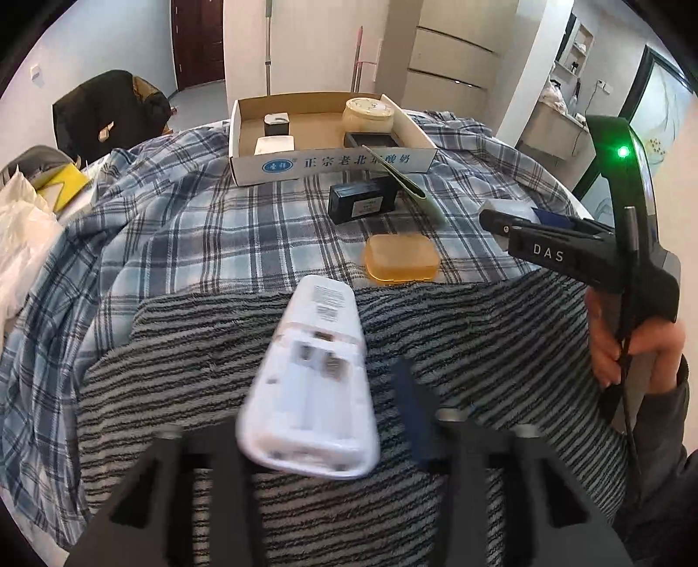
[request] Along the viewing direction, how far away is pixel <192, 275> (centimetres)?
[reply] 19.6 centimetres.
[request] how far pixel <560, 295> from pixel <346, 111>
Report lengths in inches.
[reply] 13.7 inches.
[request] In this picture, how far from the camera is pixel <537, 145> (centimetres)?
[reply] 144.6 centimetres.
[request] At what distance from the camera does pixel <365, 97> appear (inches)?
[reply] 14.0 inches.
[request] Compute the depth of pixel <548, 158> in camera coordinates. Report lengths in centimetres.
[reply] 188.5 centimetres.
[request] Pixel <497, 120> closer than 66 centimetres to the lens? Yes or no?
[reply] No.
